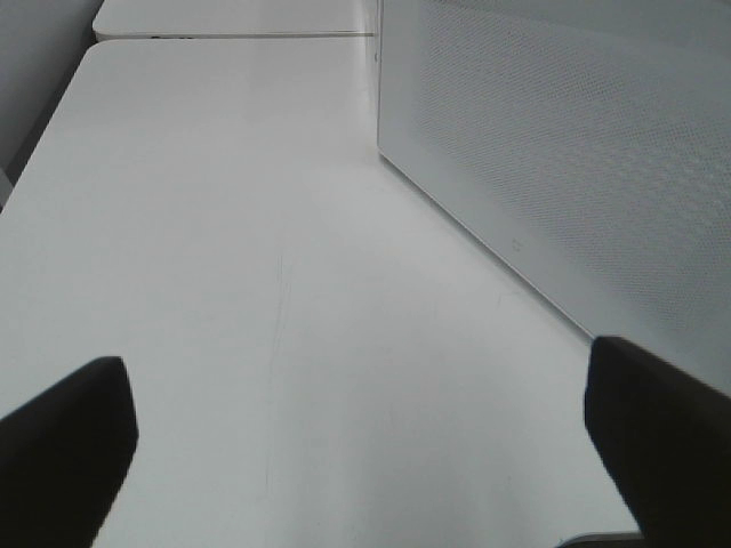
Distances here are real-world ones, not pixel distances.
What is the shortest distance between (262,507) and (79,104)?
0.476 meters

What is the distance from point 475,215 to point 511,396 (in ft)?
0.496

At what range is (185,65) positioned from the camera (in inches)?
25.73

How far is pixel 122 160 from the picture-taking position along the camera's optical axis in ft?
1.792

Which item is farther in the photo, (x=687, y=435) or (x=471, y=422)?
(x=471, y=422)

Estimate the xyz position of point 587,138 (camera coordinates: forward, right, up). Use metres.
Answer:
(0.333, 0.132, 0.065)

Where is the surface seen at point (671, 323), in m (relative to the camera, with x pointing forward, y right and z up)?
(0.341, 0.184, -0.045)

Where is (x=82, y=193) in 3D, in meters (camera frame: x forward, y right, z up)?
(0.518, -0.255, 0.051)

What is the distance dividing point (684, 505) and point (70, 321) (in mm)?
432

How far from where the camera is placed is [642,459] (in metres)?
0.102

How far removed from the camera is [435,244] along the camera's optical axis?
471 mm

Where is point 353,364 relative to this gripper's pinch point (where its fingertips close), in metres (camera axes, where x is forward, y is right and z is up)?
(0.278, -0.007, -0.050)

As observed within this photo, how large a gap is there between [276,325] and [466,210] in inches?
7.18

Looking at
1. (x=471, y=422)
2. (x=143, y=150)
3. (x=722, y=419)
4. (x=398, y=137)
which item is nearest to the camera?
(x=722, y=419)

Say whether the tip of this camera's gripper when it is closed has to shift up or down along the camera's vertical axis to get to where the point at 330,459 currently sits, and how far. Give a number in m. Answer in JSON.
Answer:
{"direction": "down", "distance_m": 0.101}

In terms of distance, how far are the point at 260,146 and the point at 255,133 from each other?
0.024 metres

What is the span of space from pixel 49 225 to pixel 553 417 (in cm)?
43.4

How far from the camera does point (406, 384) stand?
1.276 ft

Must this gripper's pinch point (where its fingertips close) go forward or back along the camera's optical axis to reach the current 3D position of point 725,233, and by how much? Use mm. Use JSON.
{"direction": "forward", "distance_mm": 166}

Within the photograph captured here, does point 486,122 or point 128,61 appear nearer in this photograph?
point 486,122

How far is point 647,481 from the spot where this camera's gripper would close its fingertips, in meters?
0.055

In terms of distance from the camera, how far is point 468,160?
0.433 m

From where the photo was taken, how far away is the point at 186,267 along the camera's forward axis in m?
0.459

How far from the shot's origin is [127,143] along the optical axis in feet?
1.851

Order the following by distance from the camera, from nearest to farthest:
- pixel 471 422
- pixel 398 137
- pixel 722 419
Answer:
1. pixel 722 419
2. pixel 471 422
3. pixel 398 137

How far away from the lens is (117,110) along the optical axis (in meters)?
0.600

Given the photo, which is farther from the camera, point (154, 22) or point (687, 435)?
point (154, 22)
